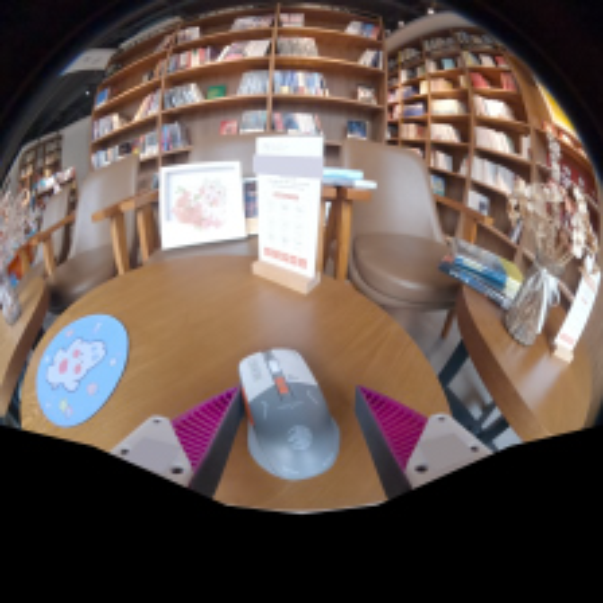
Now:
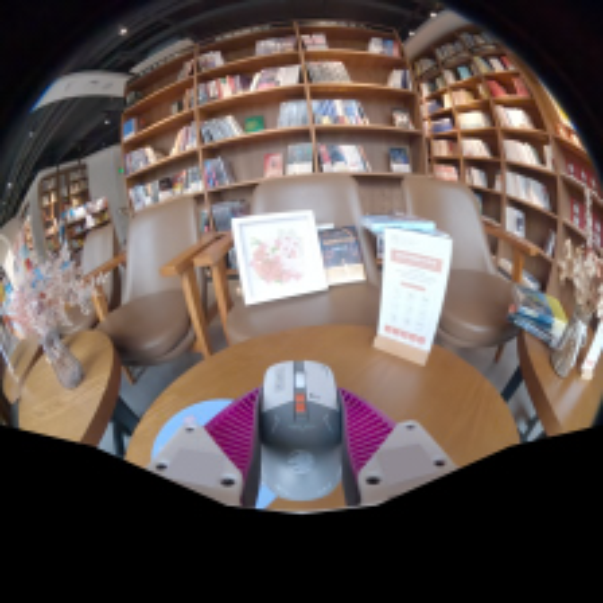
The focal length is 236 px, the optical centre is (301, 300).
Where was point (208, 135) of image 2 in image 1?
[170, 102]
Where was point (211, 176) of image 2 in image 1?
[166, 140]
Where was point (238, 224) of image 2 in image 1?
[165, 173]
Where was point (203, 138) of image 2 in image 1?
[164, 104]
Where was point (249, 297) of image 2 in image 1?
[166, 241]
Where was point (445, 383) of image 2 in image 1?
[330, 315]
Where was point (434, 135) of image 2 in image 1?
[404, 119]
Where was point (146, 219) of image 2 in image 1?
[95, 178]
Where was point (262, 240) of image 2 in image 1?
[187, 189]
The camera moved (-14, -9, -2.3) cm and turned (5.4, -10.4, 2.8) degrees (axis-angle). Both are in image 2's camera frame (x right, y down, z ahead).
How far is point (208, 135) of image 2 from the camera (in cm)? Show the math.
In image 1: (170, 102)
Lens distortion: too large to triangulate
Depth by eye ≈ 136.9 cm
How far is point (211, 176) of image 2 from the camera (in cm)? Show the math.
In image 1: (166, 140)
Lens distortion: too large to triangulate
Depth by eye ≈ 158.4 cm
